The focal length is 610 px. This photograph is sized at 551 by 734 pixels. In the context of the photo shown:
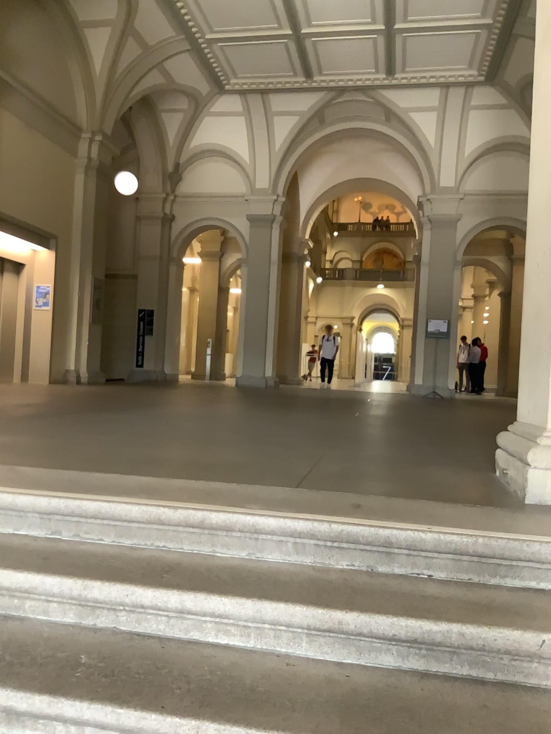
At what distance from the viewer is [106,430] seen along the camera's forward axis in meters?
3.81

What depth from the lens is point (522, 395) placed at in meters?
2.67

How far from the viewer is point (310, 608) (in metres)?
1.60

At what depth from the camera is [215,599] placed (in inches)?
64.8

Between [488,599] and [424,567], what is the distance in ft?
0.75

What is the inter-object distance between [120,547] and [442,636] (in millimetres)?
986

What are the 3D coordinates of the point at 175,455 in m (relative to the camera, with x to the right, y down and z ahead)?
(-0.48, 0.47, 2.96)

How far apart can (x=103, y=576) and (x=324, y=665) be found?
65cm

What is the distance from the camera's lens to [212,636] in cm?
165

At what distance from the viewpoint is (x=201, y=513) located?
1.98m

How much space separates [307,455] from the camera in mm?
3162

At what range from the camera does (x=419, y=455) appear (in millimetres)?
3289

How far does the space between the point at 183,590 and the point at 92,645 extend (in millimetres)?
267

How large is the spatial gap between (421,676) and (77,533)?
3.79 feet

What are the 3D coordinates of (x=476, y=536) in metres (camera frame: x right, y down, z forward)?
(0.61, 0.53, 1.85)

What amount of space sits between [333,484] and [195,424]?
6.57ft

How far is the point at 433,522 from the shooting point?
1937 millimetres

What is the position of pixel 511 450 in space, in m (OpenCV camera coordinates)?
(1.06, 0.41, 2.75)
